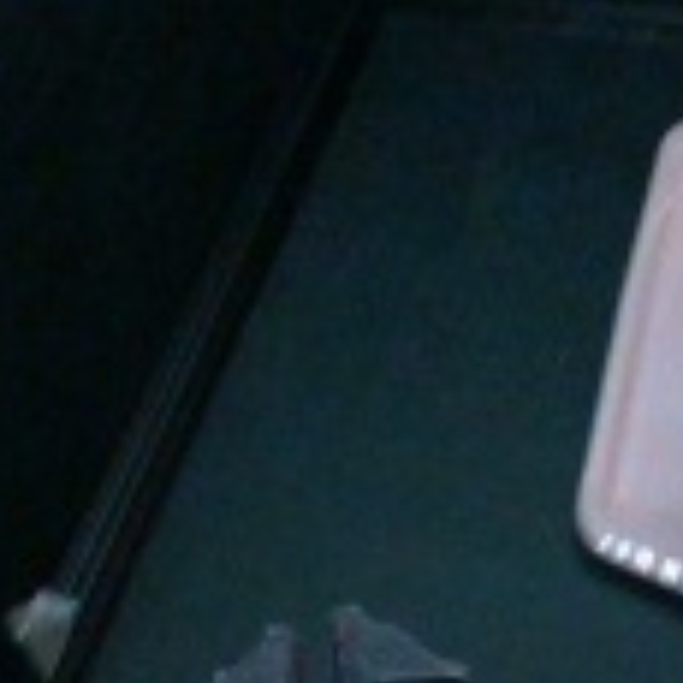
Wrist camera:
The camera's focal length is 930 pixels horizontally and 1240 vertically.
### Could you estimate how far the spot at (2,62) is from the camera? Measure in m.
0.317 m

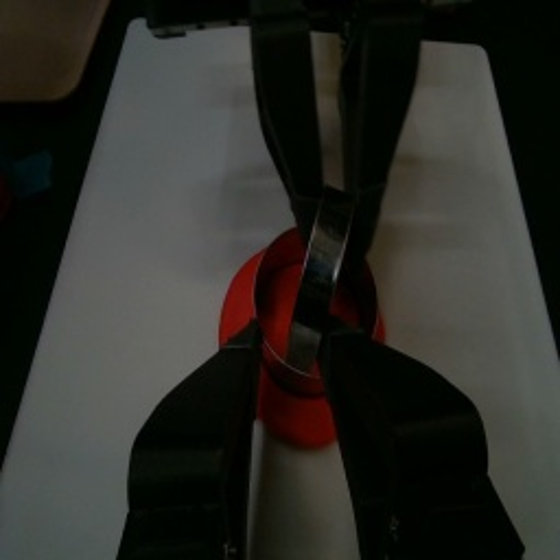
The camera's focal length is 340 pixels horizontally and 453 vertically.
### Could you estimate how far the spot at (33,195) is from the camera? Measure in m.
0.167 m

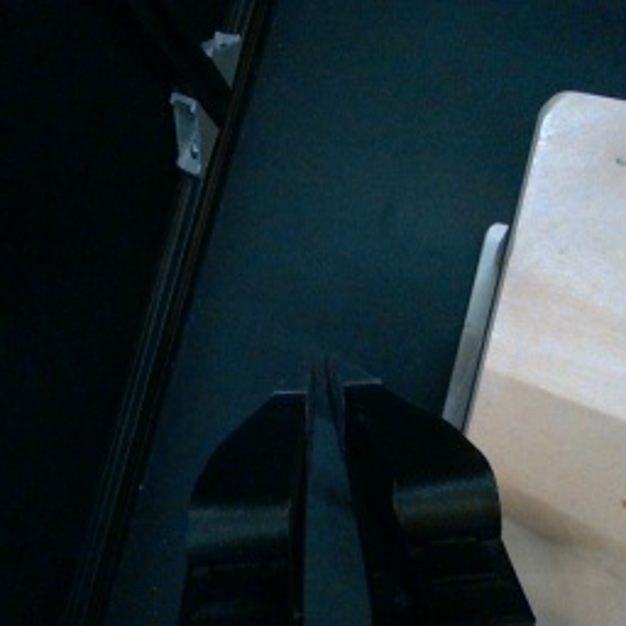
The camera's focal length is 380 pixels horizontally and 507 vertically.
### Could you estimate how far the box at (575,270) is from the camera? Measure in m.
0.097 m

